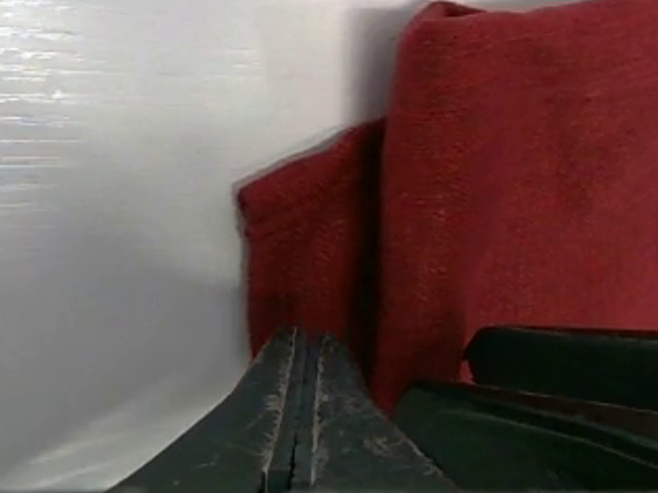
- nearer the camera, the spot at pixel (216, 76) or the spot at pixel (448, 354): The spot at pixel (216, 76)
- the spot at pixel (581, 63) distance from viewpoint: 17.0 cm
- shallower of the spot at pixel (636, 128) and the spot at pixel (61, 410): The spot at pixel (61, 410)
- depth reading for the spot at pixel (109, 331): 13.7 cm
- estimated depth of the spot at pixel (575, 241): 20.1 cm
